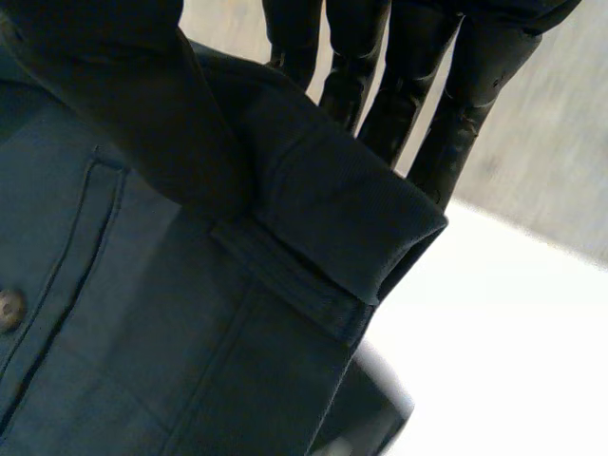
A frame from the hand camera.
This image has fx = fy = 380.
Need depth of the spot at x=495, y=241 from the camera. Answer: The spot at x=495, y=241 sits about 0.514 meters away.
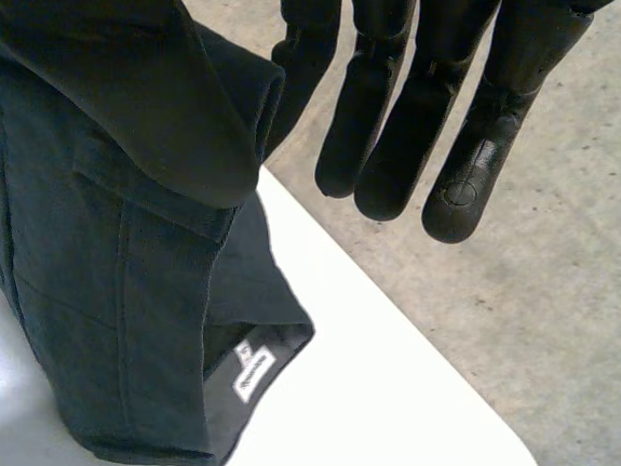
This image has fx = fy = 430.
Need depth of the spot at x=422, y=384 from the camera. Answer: The spot at x=422, y=384 sits about 0.581 meters away.
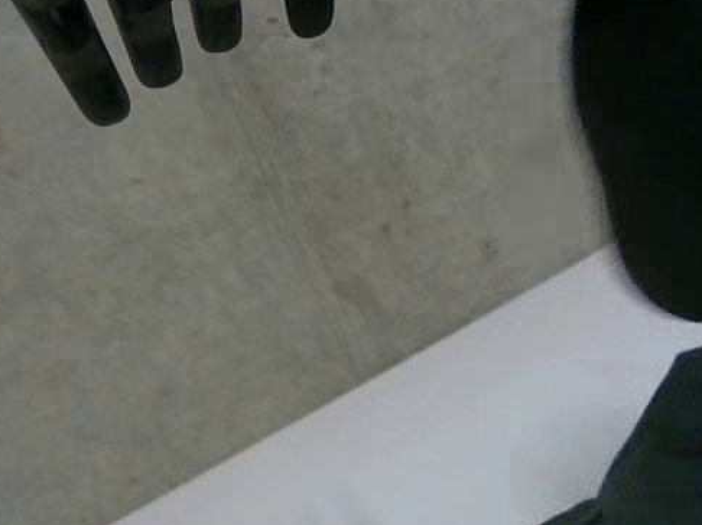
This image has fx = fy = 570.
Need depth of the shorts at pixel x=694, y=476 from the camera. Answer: The shorts at pixel x=694, y=476 sits about 0.263 meters away.
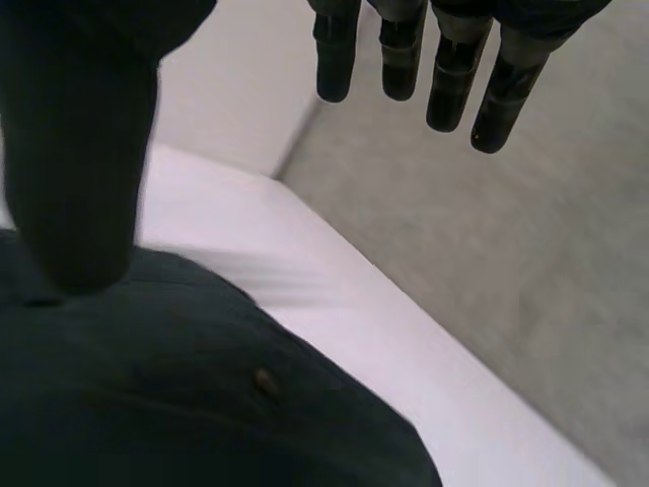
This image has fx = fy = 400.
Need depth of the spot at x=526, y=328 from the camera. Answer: The spot at x=526, y=328 sits about 0.580 meters away.
